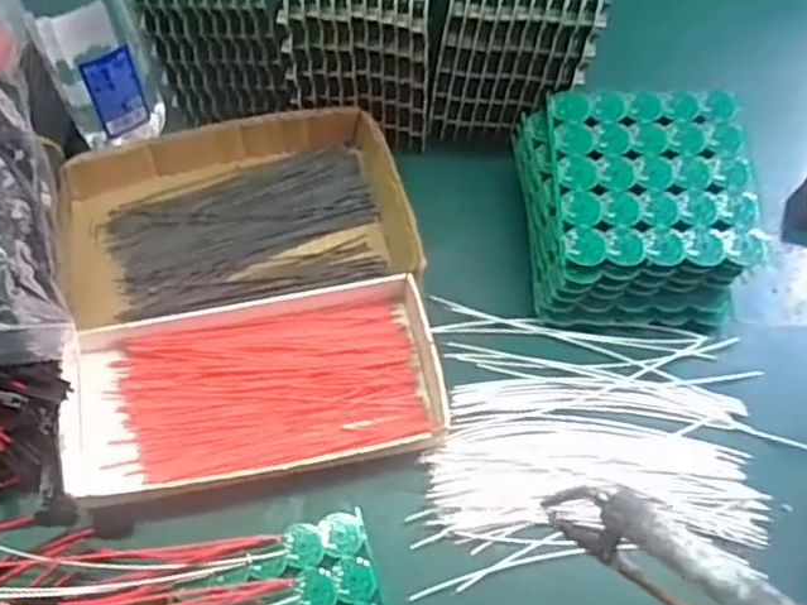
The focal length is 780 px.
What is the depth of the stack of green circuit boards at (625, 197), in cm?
40.7
